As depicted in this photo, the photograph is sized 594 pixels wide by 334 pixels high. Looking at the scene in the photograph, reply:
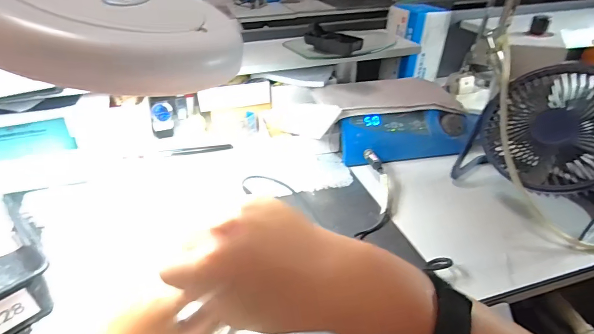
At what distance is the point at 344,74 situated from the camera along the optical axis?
29.45 inches

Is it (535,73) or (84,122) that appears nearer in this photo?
(535,73)

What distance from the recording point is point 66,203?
1.733ft

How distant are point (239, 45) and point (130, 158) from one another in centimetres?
38.0

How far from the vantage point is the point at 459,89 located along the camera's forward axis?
0.81 meters

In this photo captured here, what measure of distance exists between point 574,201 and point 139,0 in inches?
23.80

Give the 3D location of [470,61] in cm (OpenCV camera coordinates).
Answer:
(37.9, -23.3, 79.0)

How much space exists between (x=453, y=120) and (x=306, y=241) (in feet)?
1.56

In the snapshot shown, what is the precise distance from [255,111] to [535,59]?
0.49 metres

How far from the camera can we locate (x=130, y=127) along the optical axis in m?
0.64

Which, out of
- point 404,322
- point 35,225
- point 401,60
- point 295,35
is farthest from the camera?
point 401,60

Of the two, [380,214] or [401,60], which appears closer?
[380,214]

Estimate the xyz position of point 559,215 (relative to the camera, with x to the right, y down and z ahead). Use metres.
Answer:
(0.377, 0.070, 0.527)

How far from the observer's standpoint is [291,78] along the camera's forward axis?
2.235ft

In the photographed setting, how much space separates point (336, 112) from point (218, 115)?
0.25 metres

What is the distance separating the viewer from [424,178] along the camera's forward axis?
583 mm

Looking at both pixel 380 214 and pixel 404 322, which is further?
pixel 380 214

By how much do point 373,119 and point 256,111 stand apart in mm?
231

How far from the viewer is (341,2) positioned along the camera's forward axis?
2.37 m

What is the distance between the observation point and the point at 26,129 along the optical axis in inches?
23.90

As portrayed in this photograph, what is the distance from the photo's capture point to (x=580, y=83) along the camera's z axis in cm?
47.5

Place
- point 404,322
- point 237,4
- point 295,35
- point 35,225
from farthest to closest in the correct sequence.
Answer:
point 237,4
point 295,35
point 35,225
point 404,322

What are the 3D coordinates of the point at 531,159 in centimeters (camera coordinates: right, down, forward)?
(31.7, -1.0, 49.4)
